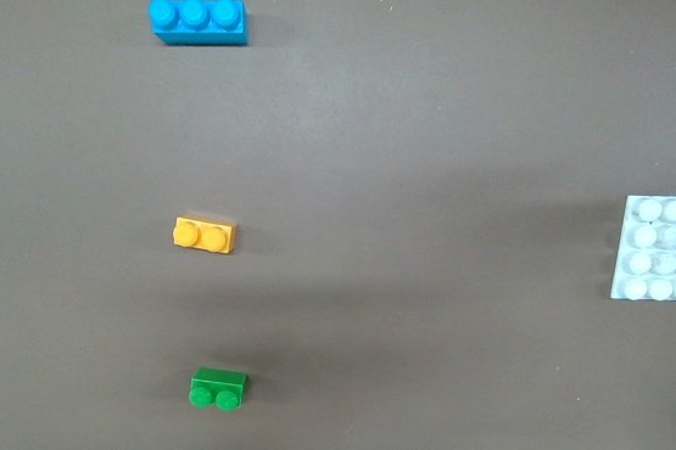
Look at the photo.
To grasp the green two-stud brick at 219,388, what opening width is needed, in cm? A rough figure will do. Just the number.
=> 4
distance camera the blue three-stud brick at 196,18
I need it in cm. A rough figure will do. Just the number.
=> 47
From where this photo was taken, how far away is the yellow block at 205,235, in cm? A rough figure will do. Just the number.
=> 53
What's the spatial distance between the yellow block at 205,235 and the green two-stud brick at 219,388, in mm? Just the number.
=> 187
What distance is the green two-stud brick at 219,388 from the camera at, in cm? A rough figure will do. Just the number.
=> 57
